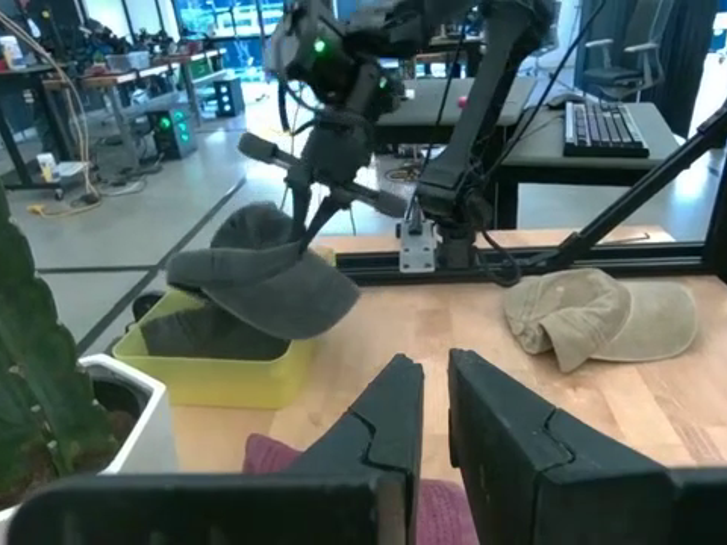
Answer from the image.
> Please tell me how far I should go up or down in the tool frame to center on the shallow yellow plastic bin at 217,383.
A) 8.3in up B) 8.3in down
B
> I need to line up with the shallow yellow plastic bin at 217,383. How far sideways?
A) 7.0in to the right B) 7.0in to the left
B
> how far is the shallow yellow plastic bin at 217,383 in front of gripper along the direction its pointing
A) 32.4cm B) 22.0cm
A
